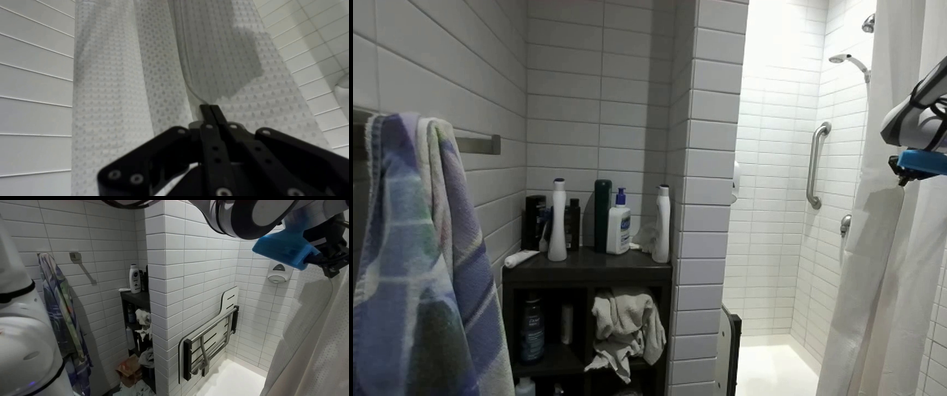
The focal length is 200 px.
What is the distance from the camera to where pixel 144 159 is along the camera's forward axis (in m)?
0.094

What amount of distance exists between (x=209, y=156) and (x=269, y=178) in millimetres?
25

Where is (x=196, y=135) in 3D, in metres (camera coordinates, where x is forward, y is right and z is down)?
(0.127, 0.013, 0.023)

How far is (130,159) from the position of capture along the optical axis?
0.095 m

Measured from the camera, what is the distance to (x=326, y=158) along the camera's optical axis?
0.322ft

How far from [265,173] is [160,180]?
0.170ft

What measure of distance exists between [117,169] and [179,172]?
0.044 metres

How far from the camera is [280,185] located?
73mm

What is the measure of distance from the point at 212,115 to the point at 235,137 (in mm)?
33

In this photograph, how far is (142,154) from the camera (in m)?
0.099

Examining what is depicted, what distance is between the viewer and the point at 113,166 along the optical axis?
3.56 inches

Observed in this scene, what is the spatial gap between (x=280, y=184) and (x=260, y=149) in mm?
25

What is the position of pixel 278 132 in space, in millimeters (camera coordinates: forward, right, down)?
(121, 62, 21)

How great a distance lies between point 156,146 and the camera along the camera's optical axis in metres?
0.105

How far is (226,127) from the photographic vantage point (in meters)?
0.129

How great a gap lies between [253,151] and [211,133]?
29mm

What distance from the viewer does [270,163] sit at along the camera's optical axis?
0.289 ft

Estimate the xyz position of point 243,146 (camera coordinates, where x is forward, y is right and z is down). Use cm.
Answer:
(10.1, 3.5, 2.4)
